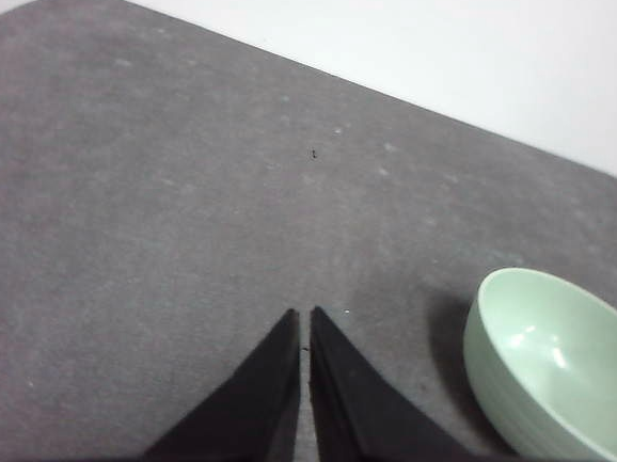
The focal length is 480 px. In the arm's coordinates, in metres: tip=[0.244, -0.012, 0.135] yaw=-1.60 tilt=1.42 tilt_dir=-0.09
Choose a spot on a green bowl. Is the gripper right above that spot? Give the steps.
Green bowl: pixel (556, 367)
Going straight down, the gripper lands: below the image
Offset right in the image ≈ 0.209 m
Offset up in the image ≈ 0.132 m
Image right, in the arm's axes = (cos(yaw), sin(yaw)) = (cos(-1.60), sin(-1.60)) = (-0.029, -1.000)
Image up, in the arm's axes = (-sin(yaw), cos(yaw)) = (1.000, -0.029)
Move = offset right · image right + offset up · image up = 0.209 · (-0.029, -1.000) + 0.132 · (1.000, -0.029) = (0.126, -0.213) m
Goal = tip + move = (0.244, -0.012) + (0.126, -0.213) = (0.370, -0.225) m
Length of the move = √(0.126² + (-0.213)²) = 0.247 m
Lined up (within 0.02 m)? 0.247 ≥ 0.02, so no
